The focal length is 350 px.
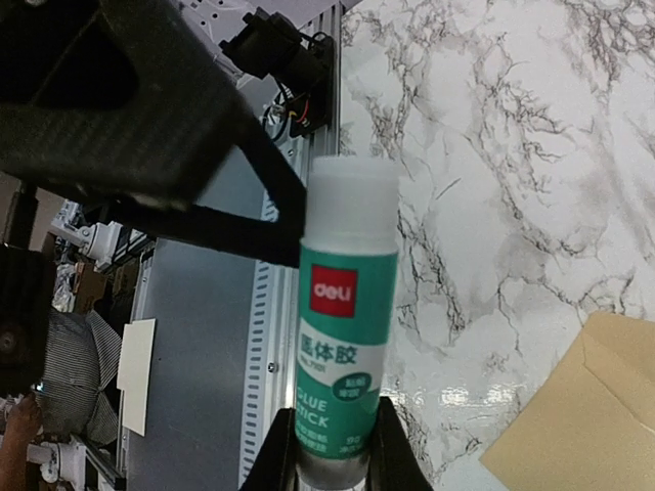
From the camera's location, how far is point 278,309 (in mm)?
382

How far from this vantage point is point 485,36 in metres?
0.308

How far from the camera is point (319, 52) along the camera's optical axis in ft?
1.641

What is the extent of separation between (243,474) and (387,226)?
0.389 metres

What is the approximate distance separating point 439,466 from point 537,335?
117mm

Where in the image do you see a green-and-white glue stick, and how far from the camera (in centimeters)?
(346, 338), 6.3 centimeters

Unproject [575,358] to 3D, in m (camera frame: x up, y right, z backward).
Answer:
(-0.074, 0.165, -0.178)

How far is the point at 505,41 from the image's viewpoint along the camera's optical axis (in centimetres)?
29.0

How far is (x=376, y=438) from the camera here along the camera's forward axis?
0.076 metres

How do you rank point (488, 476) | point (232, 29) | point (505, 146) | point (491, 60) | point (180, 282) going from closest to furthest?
point (488, 476) < point (505, 146) < point (491, 60) < point (232, 29) < point (180, 282)

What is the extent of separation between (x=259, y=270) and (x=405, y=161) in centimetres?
21.8

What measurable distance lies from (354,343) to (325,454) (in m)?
0.030

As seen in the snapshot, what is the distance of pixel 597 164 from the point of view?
0.665ft

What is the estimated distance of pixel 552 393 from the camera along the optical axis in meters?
0.180

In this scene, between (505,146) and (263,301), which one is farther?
(263,301)

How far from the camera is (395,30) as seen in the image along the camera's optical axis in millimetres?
415

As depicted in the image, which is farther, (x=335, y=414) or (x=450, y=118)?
(x=450, y=118)

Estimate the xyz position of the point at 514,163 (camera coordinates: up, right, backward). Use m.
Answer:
(0.065, 0.158, -0.252)
